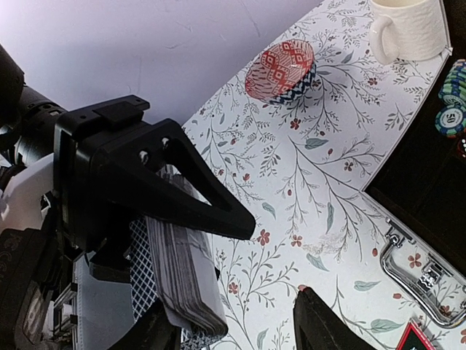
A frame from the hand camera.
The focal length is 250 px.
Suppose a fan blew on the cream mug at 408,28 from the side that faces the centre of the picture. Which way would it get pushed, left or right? right
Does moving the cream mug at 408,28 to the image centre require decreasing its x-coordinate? yes
